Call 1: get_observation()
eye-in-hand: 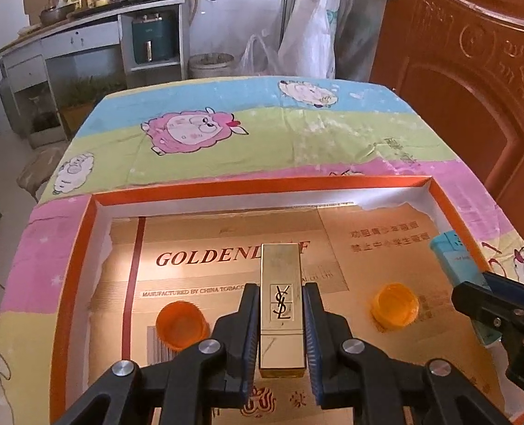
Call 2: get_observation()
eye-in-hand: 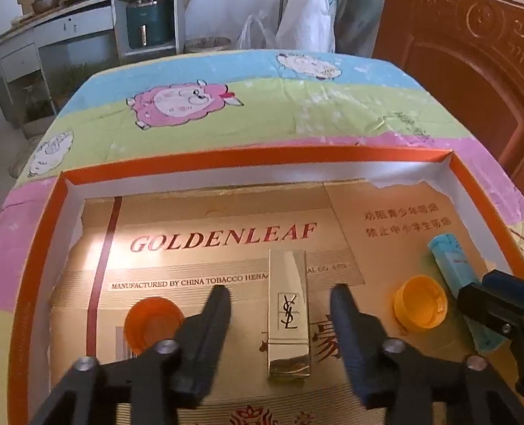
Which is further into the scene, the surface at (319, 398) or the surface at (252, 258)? the surface at (252, 258)
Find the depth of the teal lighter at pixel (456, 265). approximately 5.5 inches
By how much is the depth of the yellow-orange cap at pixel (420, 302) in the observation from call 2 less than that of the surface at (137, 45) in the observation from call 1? 44.5 inches
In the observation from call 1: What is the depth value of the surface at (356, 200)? approximately 9.3 inches
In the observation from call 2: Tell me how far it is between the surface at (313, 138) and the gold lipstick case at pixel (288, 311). approximately 6.7 inches
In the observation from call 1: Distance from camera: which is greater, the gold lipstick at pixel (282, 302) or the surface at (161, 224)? the surface at (161, 224)
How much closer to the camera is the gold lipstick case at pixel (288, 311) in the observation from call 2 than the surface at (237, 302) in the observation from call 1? 2.3 inches
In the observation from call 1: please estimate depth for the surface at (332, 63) approximately 47.3 inches
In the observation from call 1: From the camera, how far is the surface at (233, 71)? approximately 57.9 inches
